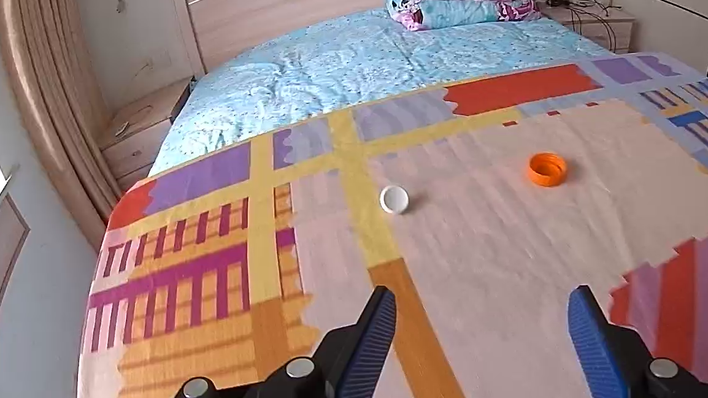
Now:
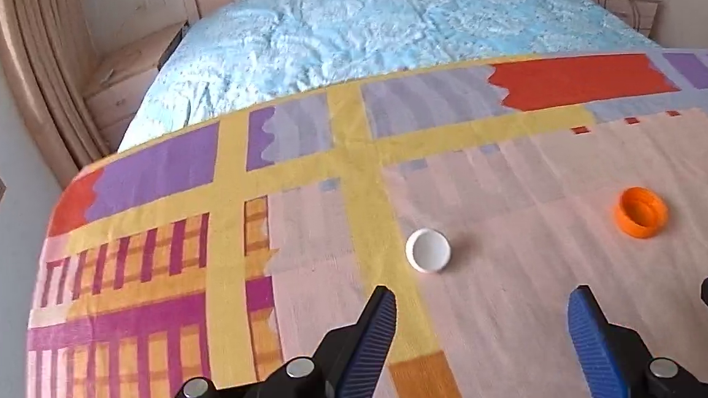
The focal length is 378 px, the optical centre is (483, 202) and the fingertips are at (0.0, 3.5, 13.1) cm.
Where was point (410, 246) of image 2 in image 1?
[382, 197]
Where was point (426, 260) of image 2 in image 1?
[393, 203]
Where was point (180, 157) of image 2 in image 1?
[222, 166]
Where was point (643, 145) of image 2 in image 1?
[560, 128]
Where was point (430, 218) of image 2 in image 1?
[398, 184]
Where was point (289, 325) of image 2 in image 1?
[305, 253]
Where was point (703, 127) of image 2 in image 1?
[618, 111]
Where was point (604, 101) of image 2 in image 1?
[533, 102]
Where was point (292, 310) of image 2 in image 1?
[307, 246]
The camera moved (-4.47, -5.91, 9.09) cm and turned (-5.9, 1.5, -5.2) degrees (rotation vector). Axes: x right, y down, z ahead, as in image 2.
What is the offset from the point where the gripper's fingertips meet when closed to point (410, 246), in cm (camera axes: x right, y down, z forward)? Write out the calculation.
In image 1: (382, 197)
Lens distortion: small
Corrected for the turn = (382, 197) rotated by (5.9, -1.5, 5.2) degrees = (373, 148)
Parallax in y = 148 - 246 = -98 px
Pixels from centre = 148 - 202 = -54 px
Depth = (focal length × move down - pixels from centre × move ahead) / parallax = (378 × (-5.91) - (-54) × 9.09) / (-98) = (-2233.98 - (-490.86)) / (-98) = -1743.12 / (-98) = 17.8 cm
Right of the camera = (x - centre x) × depth / focal length = (410 - 483) × 17.8 / 378 = -3.4 cm
Down from the camera = (y - centre y) × depth / focal length = (246 - 202) × 17.8 / 378 = 2.1 cm
From the fingertips = (right, down, depth) - fingertips = (-3.4, 2.1, 17.8) - (0.0, 3.5, 13.1) = (-3.4, -1.4, 4.7) cm
Would the fingertips close on that exact spot? no
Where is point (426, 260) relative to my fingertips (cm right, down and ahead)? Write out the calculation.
In image 1: (393, 203)
Lens distortion: small
Corrected for the turn = (393, 203) rotated by (5.9, -1.5, 5.2) degrees = (384, 155)
Parallax in y = 155 - 260 = -105 px
Pixels from centre = 155 - 202 = -47 px
Depth = (focal length × move down - pixels from centre × move ahead) / parallax = (378 × (-5.91) - (-47) × 9.09) / (-105) = (-2233.98 - (-427.23)) / (-105) = -1806.75 / (-105) = 17.2 cm
Right of the camera = (x - centre x) × depth / focal length = (426 - 483) × 17.2 / 378 = -2.6 cm
Down from the camera = (y - centre y) × depth / focal length = (260 - 202) × 17.2 / 378 = 2.6 cm
From the fingertips = (right, down, depth) - fingertips = (-2.6, 2.6, 17.2) - (0.0, 3.5, 13.1) = (-2.6, -0.9, 4.1) cm
Would the fingertips close on that exact spot? no
